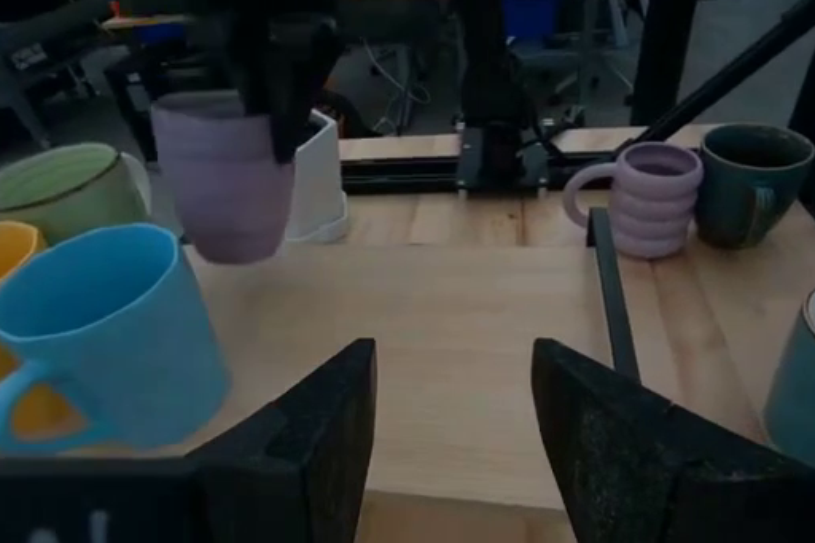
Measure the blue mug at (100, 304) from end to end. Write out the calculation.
True size ≈ 11.2 cm
Edge pixels: (97, 230), (107, 442)
Apparent size = √((107 − 97)² + (442 − 230)²) = 212 px
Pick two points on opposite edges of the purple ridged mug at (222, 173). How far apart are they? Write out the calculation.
True size ≈ 5.9 cm
Edge pixels: (174, 192), (273, 155)
Apparent size = √((273 − 174)² + (192 − 155)²) = 106 px
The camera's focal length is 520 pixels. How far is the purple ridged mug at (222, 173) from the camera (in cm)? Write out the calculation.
Depth = focal length × true size ÷ apparent size = 520 × 5.9 ÷ 106 = 28.9 cm
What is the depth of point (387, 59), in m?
3.48
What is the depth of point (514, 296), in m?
0.34
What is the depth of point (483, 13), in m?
0.54
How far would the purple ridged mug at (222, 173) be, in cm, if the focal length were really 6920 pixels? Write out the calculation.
Depth = focal length × true size ÷ apparent size = 6920 × 5.9 ÷ 106 = 385.2 cm
